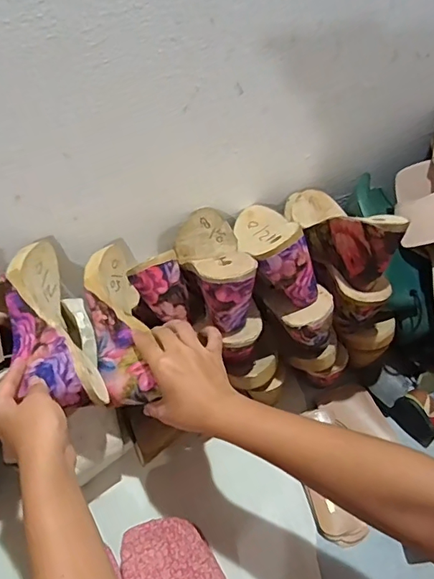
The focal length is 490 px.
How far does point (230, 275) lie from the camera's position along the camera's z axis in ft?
1.54

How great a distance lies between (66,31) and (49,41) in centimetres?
1.8

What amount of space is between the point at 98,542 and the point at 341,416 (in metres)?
0.37

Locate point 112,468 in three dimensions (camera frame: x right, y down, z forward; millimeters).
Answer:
(-133, 231, 620)

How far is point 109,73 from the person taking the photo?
0.51 m

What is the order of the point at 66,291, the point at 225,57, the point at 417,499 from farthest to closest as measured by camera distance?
the point at 66,291 > the point at 225,57 > the point at 417,499

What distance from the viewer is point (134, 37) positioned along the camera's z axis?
19.48 inches

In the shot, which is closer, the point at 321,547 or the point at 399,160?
the point at 321,547

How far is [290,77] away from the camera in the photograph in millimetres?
572

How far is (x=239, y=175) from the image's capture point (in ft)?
2.17

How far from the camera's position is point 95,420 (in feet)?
1.82

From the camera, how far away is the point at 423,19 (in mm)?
571

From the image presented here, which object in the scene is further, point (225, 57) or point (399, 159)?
point (399, 159)

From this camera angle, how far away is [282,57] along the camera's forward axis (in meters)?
0.55

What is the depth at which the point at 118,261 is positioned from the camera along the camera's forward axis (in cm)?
65.6

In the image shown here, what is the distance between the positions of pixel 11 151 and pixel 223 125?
0.777ft

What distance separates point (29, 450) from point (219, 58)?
42.7 cm

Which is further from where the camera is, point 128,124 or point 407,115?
point 407,115

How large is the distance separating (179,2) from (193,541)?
53.9cm

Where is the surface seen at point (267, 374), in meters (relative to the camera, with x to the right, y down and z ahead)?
(0.061, 0.104, 0.580)

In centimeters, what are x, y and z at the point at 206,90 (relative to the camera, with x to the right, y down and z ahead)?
(-1.0, -21.8, 55.6)

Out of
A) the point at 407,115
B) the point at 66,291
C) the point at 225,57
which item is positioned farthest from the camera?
the point at 66,291

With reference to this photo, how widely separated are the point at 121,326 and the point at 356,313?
269 mm
